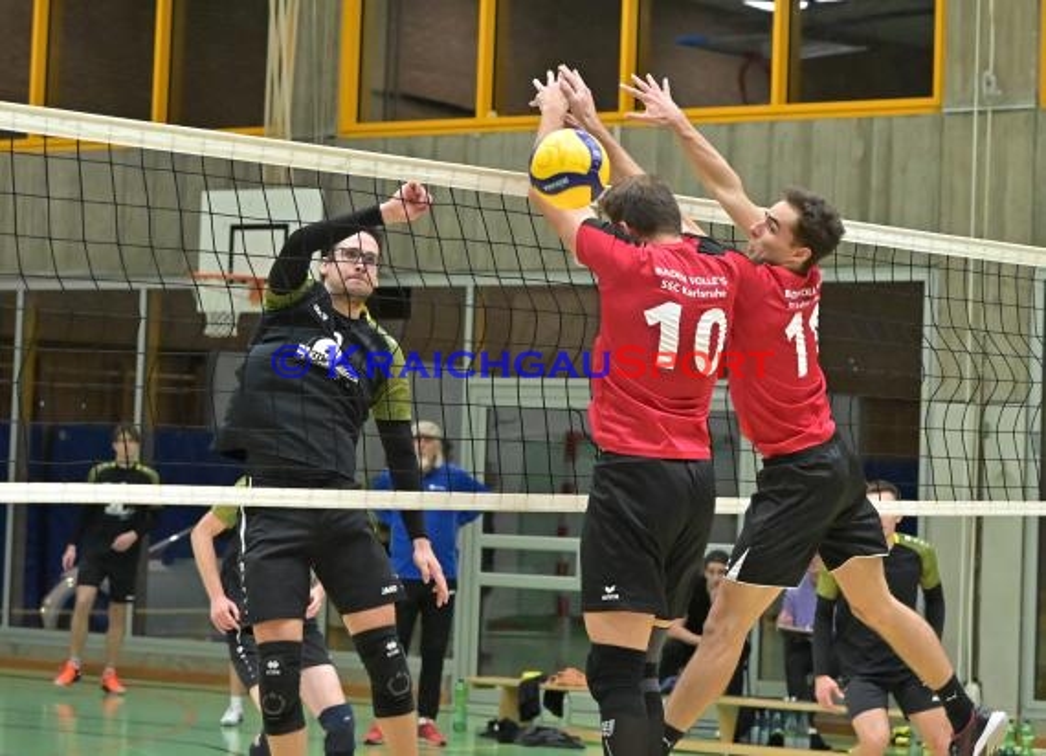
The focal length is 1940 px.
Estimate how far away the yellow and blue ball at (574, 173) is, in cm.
614.8
